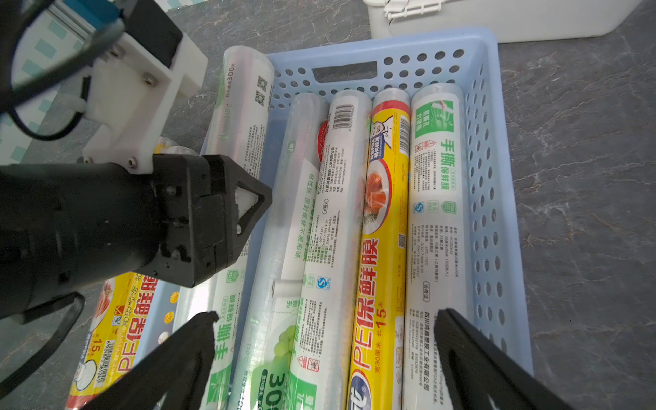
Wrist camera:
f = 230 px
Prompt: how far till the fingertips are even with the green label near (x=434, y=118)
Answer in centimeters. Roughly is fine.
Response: Around 16 centimetres to go.

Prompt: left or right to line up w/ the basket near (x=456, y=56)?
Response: Looks like right.

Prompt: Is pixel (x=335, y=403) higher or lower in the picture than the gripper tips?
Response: In the picture, pixel (x=335, y=403) appears lower than the gripper tips.

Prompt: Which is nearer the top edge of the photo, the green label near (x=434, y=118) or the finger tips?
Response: The green label near (x=434, y=118) is nearer the top of the photo than the finger tips.

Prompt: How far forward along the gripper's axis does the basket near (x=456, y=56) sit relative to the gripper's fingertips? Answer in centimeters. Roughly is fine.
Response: The basket near (x=456, y=56) is 18 centimetres ahead.

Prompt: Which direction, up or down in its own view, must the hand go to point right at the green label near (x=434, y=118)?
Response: The answer is up.

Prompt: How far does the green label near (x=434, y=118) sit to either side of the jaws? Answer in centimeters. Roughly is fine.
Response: Looks like 10 centimetres to the right.

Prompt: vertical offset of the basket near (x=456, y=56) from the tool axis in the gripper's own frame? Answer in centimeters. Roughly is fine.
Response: Shift 10 centimetres up to line up.

